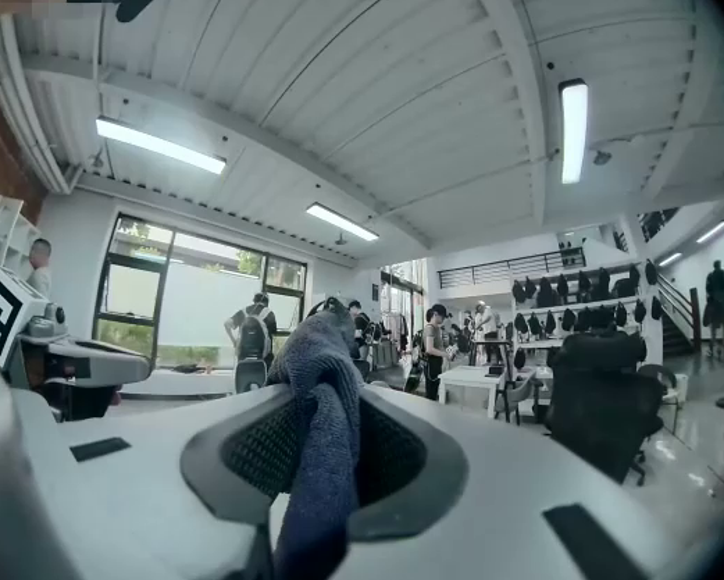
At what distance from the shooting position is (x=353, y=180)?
224.2 cm

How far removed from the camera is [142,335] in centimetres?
201.1

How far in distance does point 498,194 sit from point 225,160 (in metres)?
3.146

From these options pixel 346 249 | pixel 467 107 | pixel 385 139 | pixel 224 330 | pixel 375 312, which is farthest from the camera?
pixel 375 312

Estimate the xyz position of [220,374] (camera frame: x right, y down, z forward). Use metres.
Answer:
(-2.125, 1.348, 2.665)

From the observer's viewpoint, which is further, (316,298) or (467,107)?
(316,298)

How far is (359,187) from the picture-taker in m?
2.363

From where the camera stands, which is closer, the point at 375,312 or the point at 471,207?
the point at 471,207

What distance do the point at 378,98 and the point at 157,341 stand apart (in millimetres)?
3953

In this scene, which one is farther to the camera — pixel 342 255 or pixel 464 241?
pixel 342 255

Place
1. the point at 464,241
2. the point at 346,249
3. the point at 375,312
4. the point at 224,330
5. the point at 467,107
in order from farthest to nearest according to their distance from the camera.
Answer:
the point at 375,312
the point at 346,249
the point at 464,241
the point at 224,330
the point at 467,107

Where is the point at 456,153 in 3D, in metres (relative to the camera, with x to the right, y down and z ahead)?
(0.986, -1.334, 1.809)

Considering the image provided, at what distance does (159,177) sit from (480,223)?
15.494 ft

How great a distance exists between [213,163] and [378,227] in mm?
2575

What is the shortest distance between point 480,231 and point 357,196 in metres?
2.393

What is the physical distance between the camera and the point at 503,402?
1872 millimetres

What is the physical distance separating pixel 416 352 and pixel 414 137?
232.5cm

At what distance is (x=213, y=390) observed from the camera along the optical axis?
99.36 inches

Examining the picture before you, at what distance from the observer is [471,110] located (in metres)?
1.306

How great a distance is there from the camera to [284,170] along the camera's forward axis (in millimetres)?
1975

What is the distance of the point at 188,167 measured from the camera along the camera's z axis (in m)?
1.648

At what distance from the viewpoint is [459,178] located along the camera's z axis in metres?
2.195

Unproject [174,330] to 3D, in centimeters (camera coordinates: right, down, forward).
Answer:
(-277.0, 65.8, 238.1)
